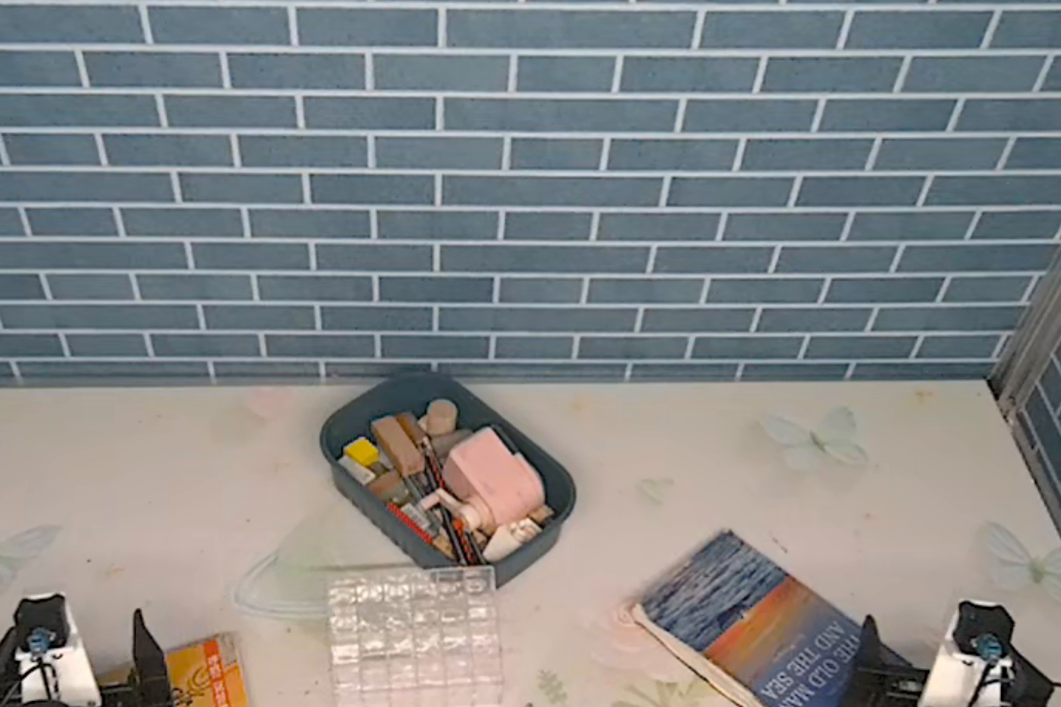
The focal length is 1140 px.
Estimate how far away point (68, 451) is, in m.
1.186
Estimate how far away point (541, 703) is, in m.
0.994
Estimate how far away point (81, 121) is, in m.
1.027
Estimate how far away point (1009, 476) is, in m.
1.179
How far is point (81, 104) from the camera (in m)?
1.011
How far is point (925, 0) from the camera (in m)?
0.940
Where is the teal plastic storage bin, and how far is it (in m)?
(433, 463), 1.119 m
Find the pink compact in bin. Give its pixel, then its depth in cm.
(482, 470), 106.8 cm
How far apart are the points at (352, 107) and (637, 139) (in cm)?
26.0
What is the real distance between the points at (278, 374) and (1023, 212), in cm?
77.8
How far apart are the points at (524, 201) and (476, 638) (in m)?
0.418
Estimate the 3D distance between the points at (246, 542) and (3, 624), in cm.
23.4
